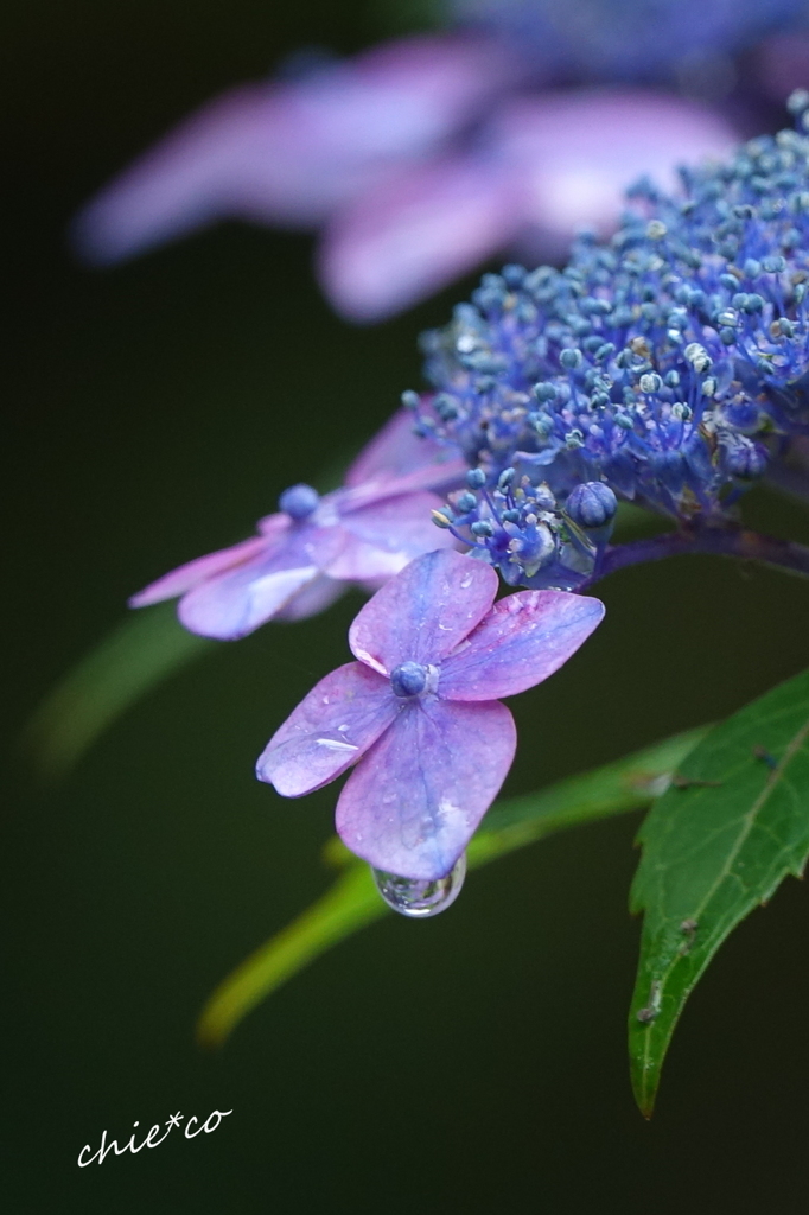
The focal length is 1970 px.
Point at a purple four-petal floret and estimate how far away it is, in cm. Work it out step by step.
Position in the image: (426, 710)
Edge pixels: (339, 831), (523, 591)
Size in the image = √((523 − 339)² + (831 − 591)²) = 302 px
Actual size ≈ 2.5 cm
Depth = focal length × actual size / size in the image = 1970 × 2.5 / 302 = 16.3 cm
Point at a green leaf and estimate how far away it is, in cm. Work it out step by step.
Position in the image: (485, 847)
Edge pixels: (201, 1015), (700, 730)
Size in the image = √((700 − 201)² + (1015 − 730)²) = 575 px
Actual size ≈ 6.1 cm
Depth = focal length × actual size / size in the image = 1970 × 6.1 / 575 = 20.9 cm
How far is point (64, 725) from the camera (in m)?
0.281
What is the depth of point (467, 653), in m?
0.162
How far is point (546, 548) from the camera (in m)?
0.169
